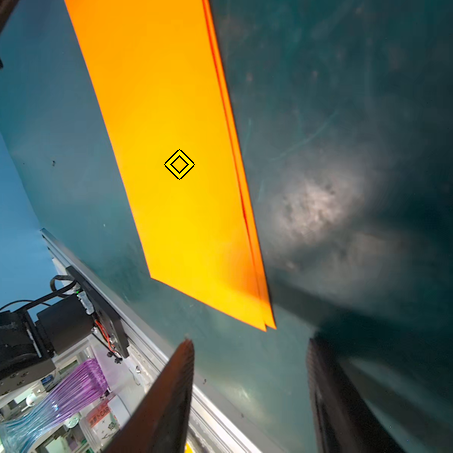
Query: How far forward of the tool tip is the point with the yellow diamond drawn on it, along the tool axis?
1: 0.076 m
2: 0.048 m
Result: 2
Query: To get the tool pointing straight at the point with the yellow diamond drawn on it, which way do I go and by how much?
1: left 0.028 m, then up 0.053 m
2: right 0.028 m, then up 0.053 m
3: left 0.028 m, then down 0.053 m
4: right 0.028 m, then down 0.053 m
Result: 1
